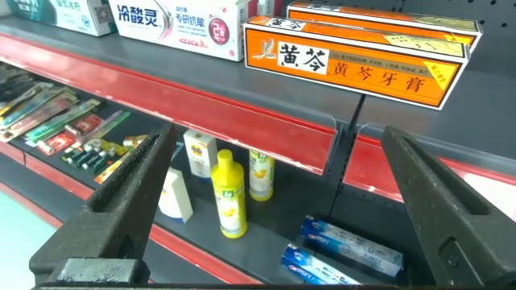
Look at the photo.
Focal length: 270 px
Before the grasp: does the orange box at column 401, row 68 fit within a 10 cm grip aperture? Yes
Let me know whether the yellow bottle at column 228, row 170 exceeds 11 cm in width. No
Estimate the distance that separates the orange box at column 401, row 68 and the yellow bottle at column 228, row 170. 31.1 cm
